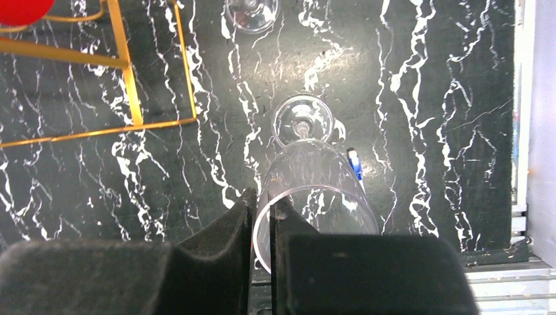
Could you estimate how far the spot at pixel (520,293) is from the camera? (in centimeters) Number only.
40.2
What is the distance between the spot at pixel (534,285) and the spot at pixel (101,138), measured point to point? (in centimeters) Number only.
64.8
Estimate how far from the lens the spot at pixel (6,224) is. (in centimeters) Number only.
44.6
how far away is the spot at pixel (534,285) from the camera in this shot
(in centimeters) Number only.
39.7
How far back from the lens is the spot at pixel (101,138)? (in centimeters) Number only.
40.3
